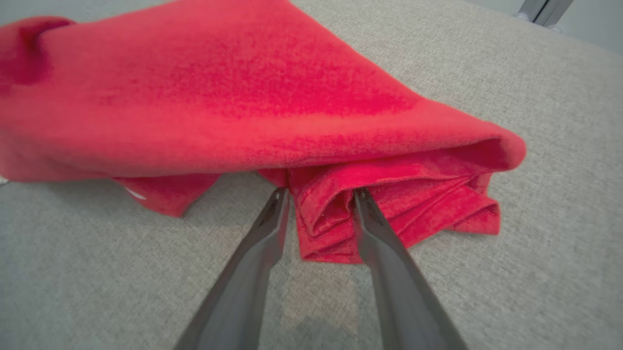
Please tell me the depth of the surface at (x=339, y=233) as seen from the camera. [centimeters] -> 11cm
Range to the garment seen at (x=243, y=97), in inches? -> 4in
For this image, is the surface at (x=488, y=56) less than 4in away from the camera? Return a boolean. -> False
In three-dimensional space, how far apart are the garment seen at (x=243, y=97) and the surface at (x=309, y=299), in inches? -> 4in
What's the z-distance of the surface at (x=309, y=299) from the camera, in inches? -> 4in
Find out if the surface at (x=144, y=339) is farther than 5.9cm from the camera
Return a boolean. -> True
